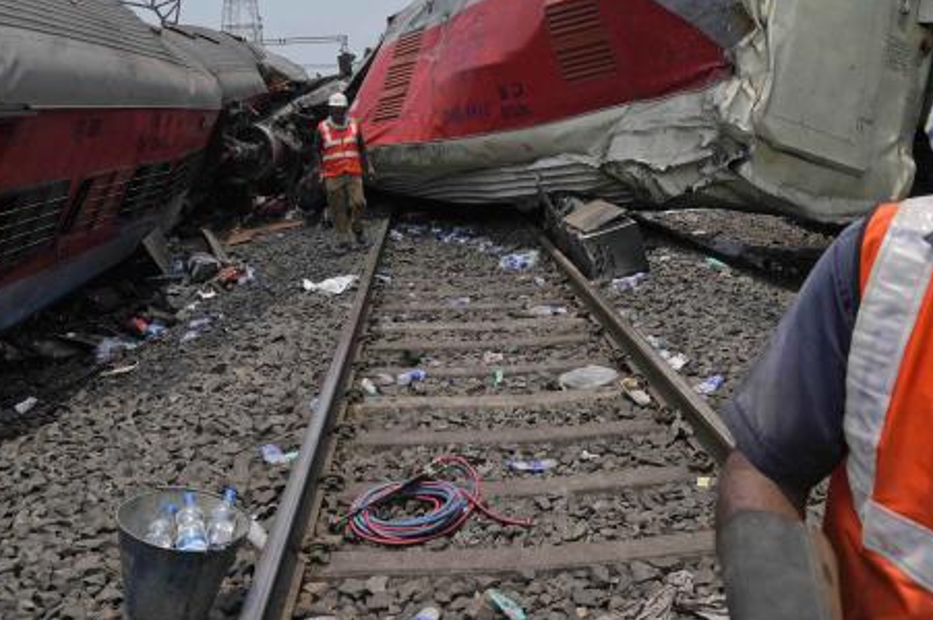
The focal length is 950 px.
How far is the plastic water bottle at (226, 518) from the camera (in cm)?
324.6
